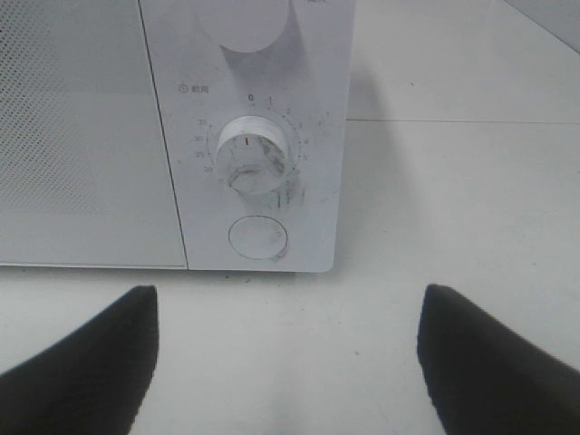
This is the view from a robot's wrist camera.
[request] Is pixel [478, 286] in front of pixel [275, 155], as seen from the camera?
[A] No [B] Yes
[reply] A
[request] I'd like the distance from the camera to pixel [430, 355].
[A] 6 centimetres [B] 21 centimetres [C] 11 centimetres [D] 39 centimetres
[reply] C
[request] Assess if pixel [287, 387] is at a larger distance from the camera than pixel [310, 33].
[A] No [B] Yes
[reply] B
